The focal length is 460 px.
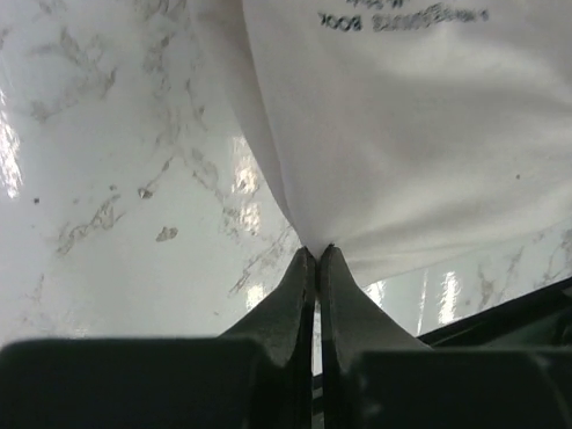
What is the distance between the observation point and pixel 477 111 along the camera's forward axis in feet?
0.639

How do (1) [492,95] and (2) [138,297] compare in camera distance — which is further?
(2) [138,297]

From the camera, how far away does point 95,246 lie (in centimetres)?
22.3

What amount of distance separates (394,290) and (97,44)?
237mm

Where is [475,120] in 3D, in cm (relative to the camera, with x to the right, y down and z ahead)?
(8.4, -4.2, 19.4)

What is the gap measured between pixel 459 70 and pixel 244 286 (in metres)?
0.163

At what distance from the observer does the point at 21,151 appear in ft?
0.633

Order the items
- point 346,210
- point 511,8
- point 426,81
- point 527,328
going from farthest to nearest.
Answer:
point 527,328 → point 511,8 → point 426,81 → point 346,210

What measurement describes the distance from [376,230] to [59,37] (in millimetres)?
143

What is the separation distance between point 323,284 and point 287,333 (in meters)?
0.030

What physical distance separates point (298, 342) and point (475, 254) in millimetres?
299

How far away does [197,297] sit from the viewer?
25.8 centimetres

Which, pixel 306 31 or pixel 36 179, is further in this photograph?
pixel 36 179

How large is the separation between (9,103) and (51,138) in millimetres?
19

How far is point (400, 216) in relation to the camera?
0.574 ft

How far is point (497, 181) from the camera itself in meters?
0.195

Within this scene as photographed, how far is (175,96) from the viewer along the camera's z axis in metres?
0.206

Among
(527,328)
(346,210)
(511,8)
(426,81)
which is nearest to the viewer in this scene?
(346,210)

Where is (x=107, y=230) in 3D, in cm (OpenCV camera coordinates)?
(-8.4, 0.7, 22.1)

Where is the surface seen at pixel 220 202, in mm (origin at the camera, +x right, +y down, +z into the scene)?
(-33, -6, 237)

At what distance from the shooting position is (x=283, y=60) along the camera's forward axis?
16.8cm

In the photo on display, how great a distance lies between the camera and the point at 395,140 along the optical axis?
0.181 m

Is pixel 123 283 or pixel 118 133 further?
pixel 123 283
